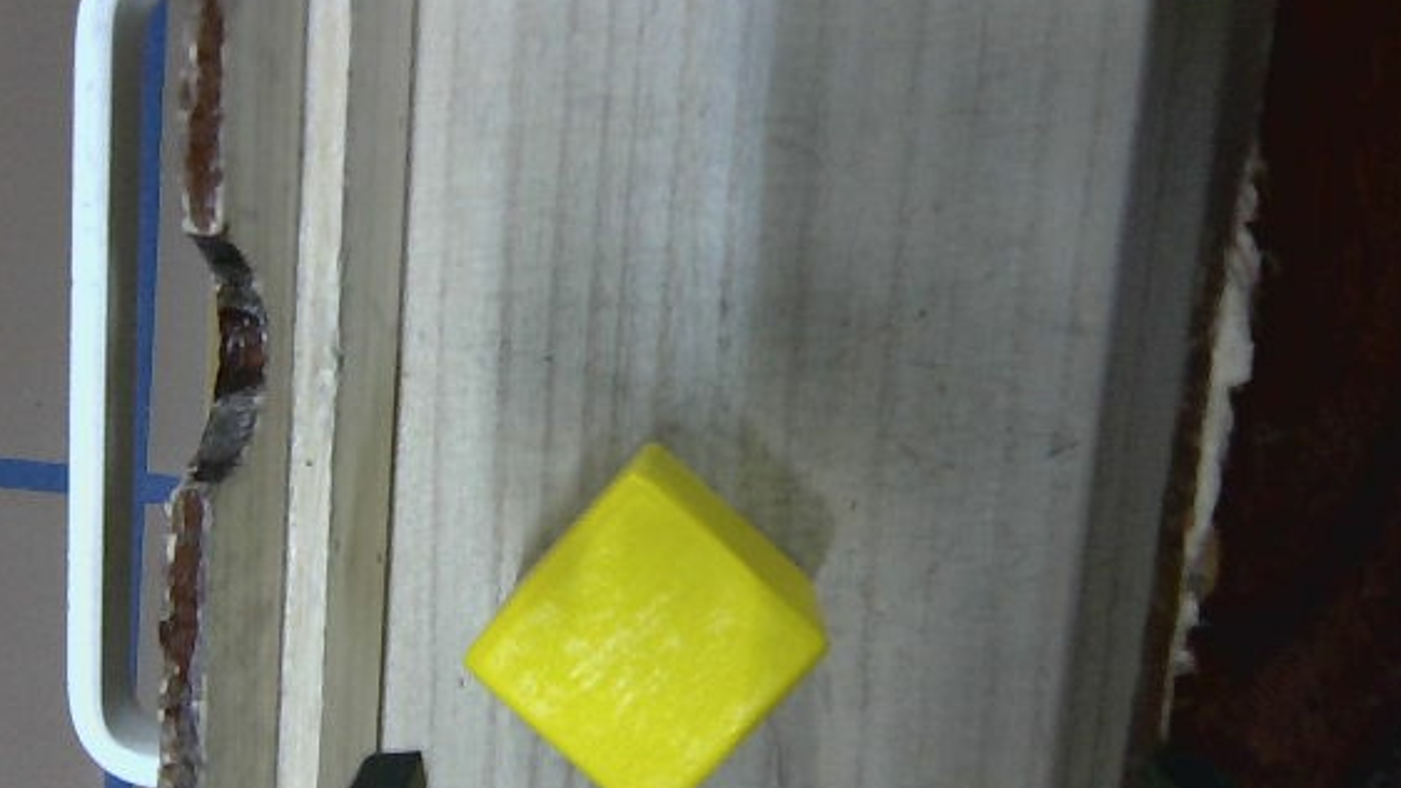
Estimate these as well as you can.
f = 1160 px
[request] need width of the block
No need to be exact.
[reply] 49 mm
